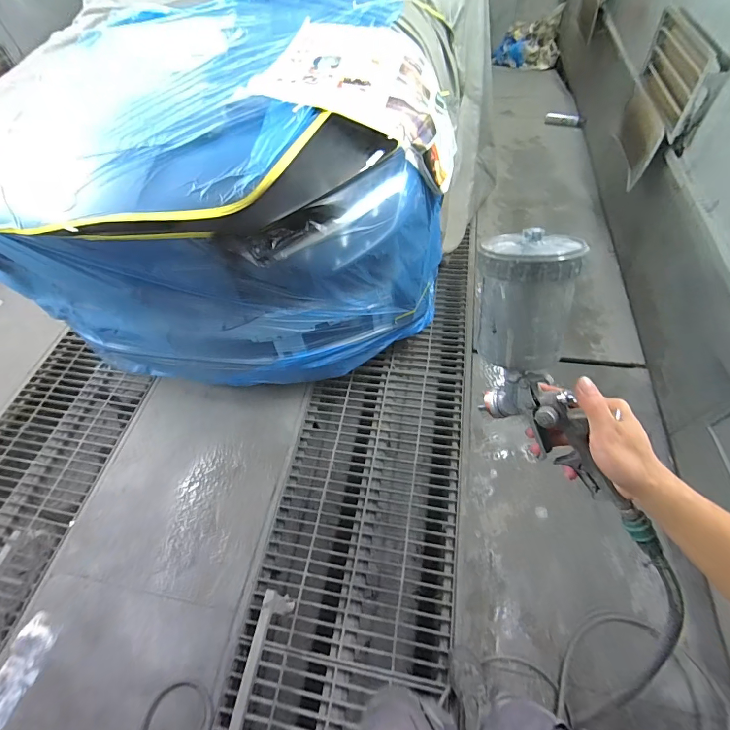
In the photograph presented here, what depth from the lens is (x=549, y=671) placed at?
1.163 meters

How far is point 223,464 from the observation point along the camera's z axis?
1.594m

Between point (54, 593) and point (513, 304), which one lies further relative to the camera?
point (54, 593)

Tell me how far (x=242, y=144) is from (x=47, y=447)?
1.647 meters

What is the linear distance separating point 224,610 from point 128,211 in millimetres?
1285

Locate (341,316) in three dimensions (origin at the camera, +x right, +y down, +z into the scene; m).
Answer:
(-0.084, -0.174, 1.342)

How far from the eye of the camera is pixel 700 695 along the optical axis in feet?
3.565

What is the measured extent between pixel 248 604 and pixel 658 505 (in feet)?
4.414

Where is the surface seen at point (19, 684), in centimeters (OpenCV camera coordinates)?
(-42.3, 39.2, 46.0)

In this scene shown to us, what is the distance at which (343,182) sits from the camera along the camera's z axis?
1.015m

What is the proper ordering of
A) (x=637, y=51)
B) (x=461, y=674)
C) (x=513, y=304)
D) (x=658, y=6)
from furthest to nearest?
(x=637, y=51)
(x=658, y=6)
(x=461, y=674)
(x=513, y=304)

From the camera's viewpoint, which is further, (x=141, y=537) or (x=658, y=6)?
(x=658, y=6)

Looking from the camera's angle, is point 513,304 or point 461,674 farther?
point 461,674

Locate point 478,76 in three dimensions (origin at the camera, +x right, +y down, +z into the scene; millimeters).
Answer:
(525, -1343, 1743)

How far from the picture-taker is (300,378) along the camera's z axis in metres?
1.577

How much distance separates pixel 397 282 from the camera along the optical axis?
130.9 centimetres

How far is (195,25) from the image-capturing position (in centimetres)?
134.1

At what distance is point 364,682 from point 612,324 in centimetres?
184.4

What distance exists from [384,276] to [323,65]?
637mm

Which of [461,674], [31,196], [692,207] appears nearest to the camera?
[31,196]

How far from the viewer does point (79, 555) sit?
140.0 cm

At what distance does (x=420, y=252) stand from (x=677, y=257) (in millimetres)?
1110

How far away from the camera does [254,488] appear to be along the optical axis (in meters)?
1.528
